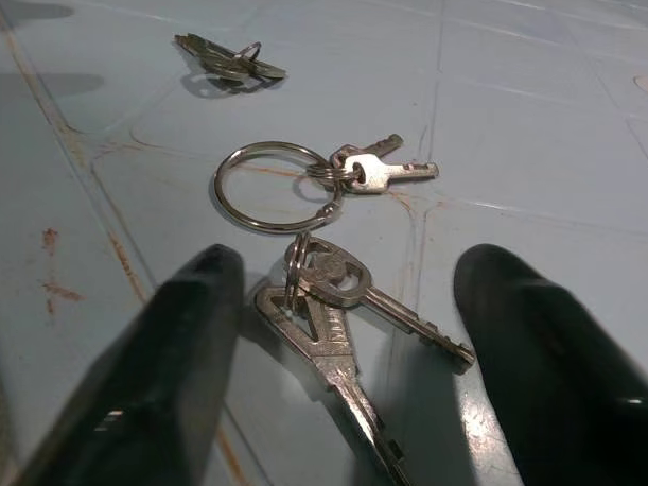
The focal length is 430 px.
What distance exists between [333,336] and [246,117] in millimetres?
102

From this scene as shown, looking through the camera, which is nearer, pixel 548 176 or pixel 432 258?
pixel 432 258

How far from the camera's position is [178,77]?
0.594 feet

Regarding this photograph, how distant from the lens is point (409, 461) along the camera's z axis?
0.091 meters

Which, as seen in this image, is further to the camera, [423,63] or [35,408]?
[423,63]

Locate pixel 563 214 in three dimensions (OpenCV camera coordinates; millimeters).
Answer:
(89, -11, 160)

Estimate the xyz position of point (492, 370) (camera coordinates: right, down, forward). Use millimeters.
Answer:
(37, 28, 95)

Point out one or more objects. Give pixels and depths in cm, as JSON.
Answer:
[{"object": "keys", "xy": [335, 297], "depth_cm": 11.1}]

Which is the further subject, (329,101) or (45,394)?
(329,101)

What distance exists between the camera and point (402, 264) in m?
0.129

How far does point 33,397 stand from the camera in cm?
8.6

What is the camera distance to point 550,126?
21.0cm

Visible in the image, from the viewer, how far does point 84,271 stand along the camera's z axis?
0.356ft

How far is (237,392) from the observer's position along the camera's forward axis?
9.4 cm

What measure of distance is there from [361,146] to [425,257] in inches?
2.24

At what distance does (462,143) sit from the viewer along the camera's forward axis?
0.600ft

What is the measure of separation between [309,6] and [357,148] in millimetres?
152
